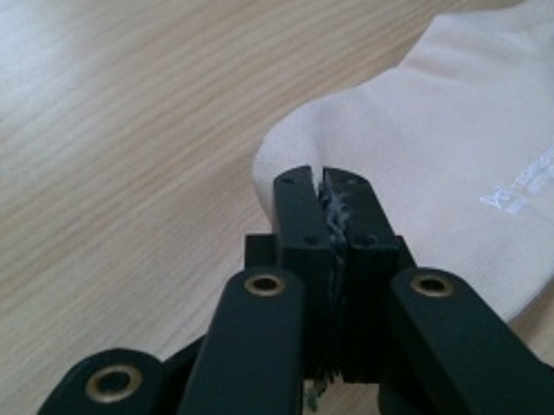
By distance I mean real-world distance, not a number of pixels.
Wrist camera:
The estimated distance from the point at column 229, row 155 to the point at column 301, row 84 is 4.8 centimetres.
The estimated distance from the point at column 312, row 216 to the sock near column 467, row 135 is 10.9 centimetres.
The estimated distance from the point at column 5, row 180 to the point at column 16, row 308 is 4.8 centimetres.
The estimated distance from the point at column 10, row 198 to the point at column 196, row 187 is 6.0 centimetres.
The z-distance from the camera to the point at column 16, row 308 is 13.5 centimetres.
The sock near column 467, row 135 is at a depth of 17.3 centimetres.
